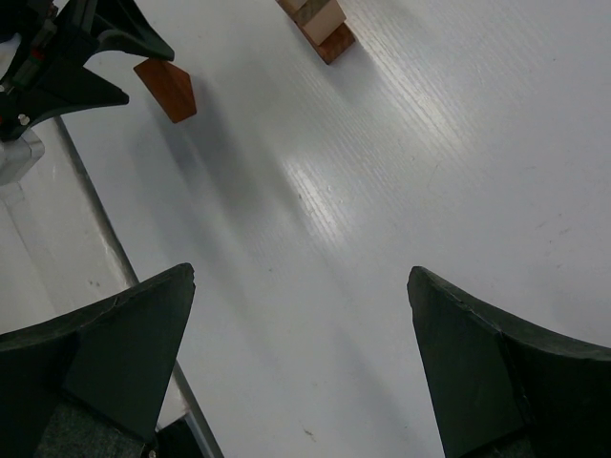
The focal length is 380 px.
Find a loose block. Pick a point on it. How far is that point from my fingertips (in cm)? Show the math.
Where the fingertips would meet: at (299, 273), depth: about 14.9 cm
Loose block: at (168, 88), depth: about 34.4 cm
Forward = object depth - fingertip depth = 34.4 - 14.9 = 19.5 cm
Right of the fingertips: about -12.8 cm
Down from the fingertips: about -14.6 cm
Total distance = sqrt(forward^2 + right^2 + down^2) = sqrt(19.5^2 + (-12.8)^2 + (-14.6)^2) = 27.5 cm
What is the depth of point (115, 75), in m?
0.402
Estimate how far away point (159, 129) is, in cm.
37.6
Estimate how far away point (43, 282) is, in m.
0.450
